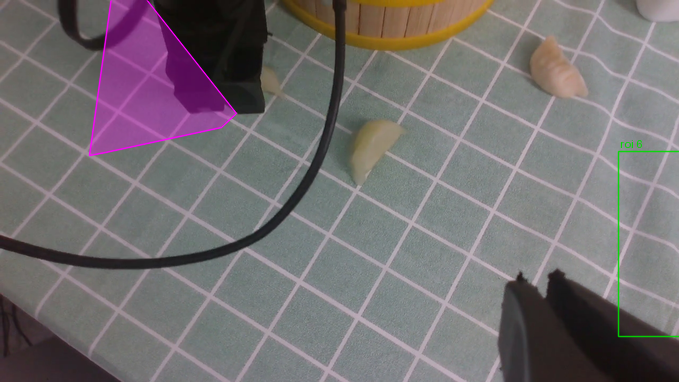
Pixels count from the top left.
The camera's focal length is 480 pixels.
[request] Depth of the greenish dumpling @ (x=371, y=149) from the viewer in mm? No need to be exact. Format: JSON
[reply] {"value_mm": 357}
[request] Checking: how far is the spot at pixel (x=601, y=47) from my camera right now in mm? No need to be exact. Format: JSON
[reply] {"value_mm": 409}
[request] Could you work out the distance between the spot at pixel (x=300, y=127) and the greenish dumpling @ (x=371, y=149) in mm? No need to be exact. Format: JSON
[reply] {"value_mm": 64}
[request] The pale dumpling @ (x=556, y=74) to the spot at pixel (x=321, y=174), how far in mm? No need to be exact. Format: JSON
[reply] {"value_mm": 200}
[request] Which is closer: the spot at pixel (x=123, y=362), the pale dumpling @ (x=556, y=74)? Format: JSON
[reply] {"value": "spot at pixel (x=123, y=362)"}
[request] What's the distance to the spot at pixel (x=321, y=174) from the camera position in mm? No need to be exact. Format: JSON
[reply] {"value_mm": 370}
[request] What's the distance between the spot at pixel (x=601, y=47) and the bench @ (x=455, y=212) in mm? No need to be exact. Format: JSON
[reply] {"value_mm": 197}
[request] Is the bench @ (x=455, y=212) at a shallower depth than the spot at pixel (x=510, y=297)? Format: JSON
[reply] {"value": false}
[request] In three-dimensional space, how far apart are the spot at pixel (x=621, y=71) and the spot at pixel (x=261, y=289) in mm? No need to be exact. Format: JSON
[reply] {"value_mm": 342}
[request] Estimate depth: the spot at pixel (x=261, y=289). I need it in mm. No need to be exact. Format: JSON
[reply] {"value_mm": 343}
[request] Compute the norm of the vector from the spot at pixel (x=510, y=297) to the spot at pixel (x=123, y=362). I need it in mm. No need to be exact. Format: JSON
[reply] {"value_mm": 306}
